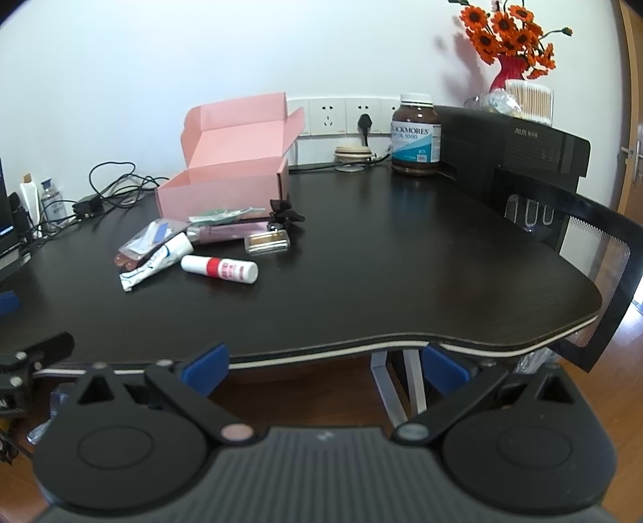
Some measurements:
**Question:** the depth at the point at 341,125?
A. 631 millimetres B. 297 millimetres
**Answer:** A. 631 millimetres

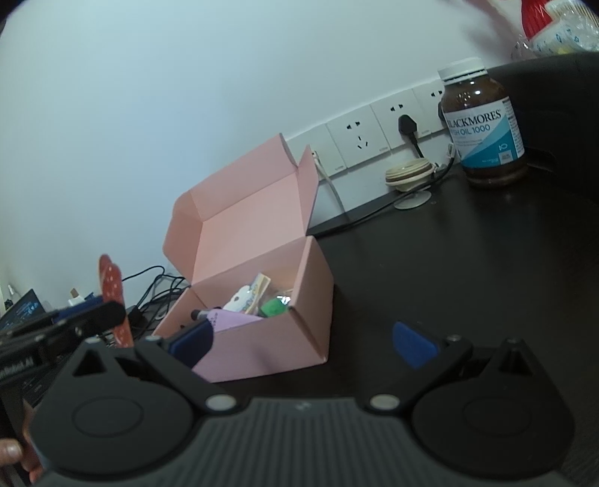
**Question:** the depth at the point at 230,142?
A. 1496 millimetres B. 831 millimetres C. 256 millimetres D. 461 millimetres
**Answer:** D. 461 millimetres

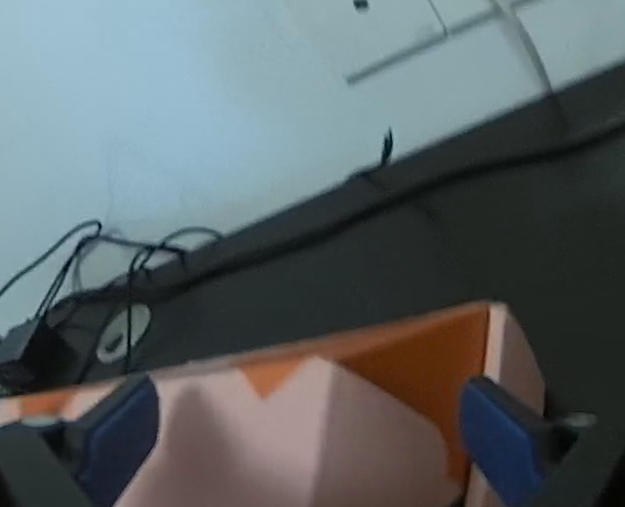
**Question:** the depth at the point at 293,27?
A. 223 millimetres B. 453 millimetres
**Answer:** B. 453 millimetres

